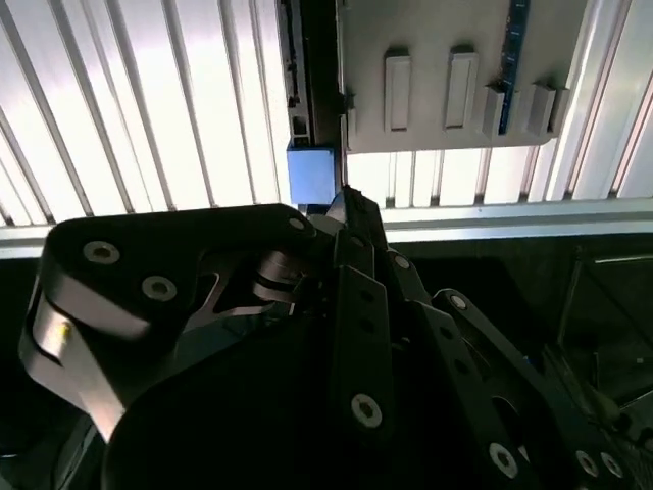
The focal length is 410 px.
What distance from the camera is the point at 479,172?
34.5 cm

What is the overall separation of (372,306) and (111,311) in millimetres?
54

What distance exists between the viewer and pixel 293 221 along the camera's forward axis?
4.67 inches

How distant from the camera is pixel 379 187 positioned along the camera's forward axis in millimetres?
355

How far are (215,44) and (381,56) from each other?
12.1cm

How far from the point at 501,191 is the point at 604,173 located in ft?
0.284

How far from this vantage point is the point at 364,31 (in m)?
0.278

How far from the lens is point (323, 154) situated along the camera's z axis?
173mm

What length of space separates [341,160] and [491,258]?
1278 millimetres

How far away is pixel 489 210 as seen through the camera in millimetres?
365

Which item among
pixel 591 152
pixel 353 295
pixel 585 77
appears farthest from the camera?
pixel 591 152

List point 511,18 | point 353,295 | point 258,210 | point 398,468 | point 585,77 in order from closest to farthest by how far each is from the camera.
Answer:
point 398,468 < point 353,295 < point 258,210 < point 511,18 < point 585,77

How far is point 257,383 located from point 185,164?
30.9 cm

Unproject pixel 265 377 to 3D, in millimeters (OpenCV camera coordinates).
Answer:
(-11, 24, 73)

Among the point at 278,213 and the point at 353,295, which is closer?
the point at 353,295

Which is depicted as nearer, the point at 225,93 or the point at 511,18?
the point at 511,18

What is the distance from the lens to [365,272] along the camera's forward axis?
0.113 metres

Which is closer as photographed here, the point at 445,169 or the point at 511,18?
the point at 511,18

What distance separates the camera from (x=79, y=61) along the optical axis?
0.989ft

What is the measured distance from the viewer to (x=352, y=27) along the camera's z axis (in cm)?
27.7

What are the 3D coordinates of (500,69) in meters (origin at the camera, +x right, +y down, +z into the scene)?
(0.126, -0.124, 0.289)

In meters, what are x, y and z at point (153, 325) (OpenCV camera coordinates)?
(-0.030, 0.015, 0.071)

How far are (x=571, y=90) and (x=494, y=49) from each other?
0.246ft
